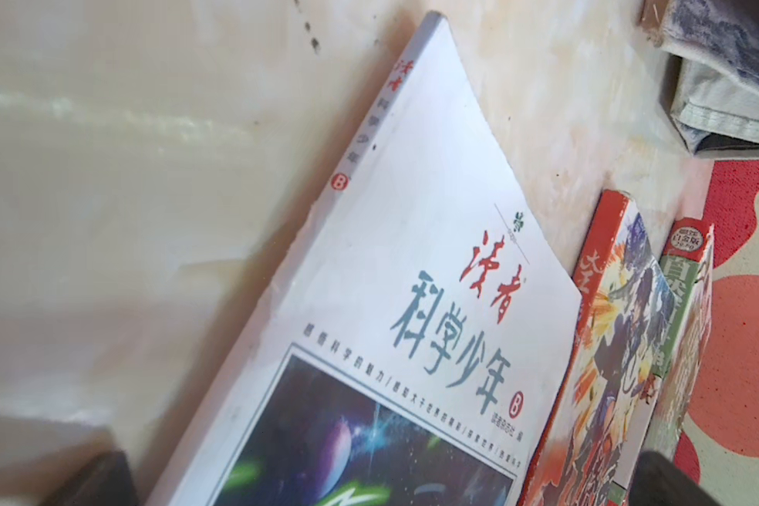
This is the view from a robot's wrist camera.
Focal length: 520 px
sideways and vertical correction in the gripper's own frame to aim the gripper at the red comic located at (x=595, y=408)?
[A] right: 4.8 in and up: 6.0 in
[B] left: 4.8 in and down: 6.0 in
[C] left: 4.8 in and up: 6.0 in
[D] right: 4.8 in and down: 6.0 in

[D]

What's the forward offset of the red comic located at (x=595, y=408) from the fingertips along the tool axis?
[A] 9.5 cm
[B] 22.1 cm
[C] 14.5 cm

[C]

